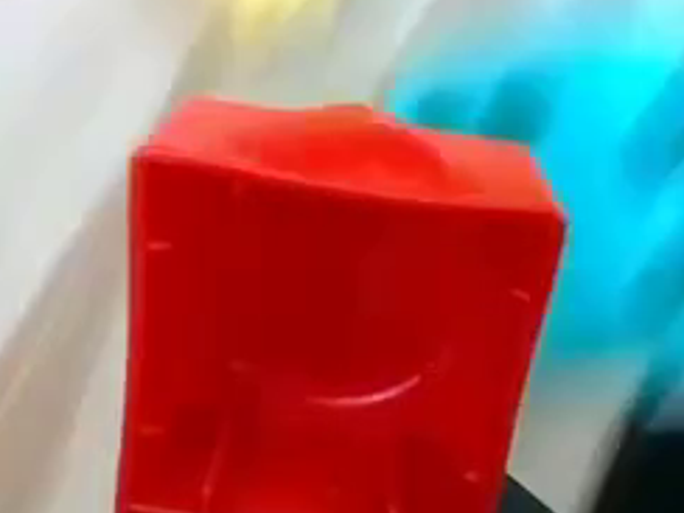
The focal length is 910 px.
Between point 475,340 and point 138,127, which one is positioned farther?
point 138,127

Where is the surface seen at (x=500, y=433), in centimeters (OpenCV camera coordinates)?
(1.3, 1.5, 7.6)

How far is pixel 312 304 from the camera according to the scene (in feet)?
0.242

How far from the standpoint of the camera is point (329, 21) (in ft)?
0.793

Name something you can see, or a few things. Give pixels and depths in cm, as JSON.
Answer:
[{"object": "red block", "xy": [329, 427], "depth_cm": 7.7}]

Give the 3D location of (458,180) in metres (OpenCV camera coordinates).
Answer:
(0.009, -0.006, 0.076)

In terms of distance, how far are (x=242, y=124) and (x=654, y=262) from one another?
0.128 m

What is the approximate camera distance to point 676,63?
0.197 m

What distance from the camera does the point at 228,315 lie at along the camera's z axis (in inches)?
2.92

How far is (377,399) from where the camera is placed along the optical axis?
0.076m

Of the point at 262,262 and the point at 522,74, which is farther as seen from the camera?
the point at 522,74

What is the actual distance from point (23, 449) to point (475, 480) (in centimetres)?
13.5

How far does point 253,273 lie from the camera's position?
0.239 feet

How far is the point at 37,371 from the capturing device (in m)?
0.188

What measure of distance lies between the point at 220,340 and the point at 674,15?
0.309 meters

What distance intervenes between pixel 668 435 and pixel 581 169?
174 millimetres

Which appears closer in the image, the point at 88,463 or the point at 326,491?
the point at 326,491

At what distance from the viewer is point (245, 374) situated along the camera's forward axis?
76 millimetres
